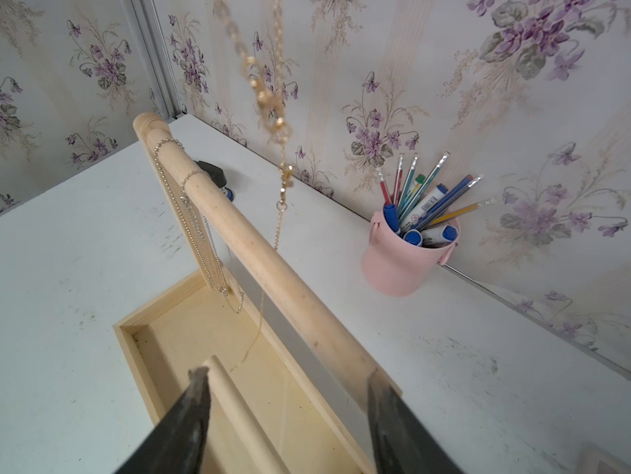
How much must you move, and which ways, to put your fingers on the round top bar at (272, 267)? [cm] Reply in plain English. -> The hand-frame displacement from the fingertips to the round top bar at (272, 267) is 0.7 centimetres left, 1.4 centimetres up and 5.2 centimetres forward.
